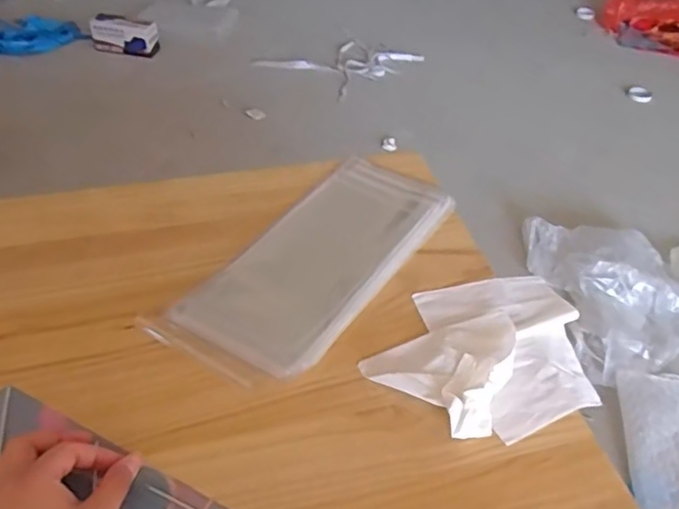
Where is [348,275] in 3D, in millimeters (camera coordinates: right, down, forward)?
(10, 23, 645)

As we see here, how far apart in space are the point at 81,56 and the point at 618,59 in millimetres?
1871

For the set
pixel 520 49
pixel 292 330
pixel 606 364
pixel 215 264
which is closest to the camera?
pixel 292 330

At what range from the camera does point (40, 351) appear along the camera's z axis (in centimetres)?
58.4

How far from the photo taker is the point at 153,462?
1.635 ft

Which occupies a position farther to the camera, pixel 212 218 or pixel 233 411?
pixel 212 218

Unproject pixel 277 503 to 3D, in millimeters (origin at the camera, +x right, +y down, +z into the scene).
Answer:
(-48, 197, 479)

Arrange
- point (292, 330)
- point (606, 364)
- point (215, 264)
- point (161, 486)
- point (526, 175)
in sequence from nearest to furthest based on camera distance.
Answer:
point (161, 486) < point (292, 330) < point (215, 264) < point (606, 364) < point (526, 175)

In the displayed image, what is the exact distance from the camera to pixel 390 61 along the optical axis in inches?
83.03

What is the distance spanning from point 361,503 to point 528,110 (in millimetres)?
1767

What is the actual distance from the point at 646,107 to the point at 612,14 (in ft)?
2.12

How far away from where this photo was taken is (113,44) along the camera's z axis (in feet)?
6.82

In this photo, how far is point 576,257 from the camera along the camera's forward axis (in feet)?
4.38

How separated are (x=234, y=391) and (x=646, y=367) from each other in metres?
0.93

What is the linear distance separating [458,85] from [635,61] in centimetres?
67.9

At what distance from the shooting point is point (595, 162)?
1.78 meters

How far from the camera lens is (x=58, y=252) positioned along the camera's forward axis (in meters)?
0.68

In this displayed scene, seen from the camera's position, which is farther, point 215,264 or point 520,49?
point 520,49

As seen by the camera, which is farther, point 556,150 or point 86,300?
point 556,150

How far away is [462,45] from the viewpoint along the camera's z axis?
7.359 ft

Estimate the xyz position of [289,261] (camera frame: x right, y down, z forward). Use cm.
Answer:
(-5.5, 0.8, 66.6)

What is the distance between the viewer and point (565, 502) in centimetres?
47.7

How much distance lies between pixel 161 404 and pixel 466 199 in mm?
1233
